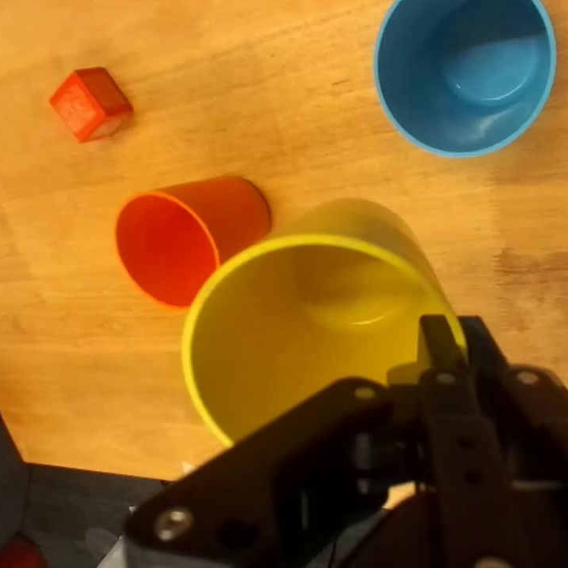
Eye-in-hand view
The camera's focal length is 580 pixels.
Q1. Do you know how wide the small red block is in m?
A1. 0.045

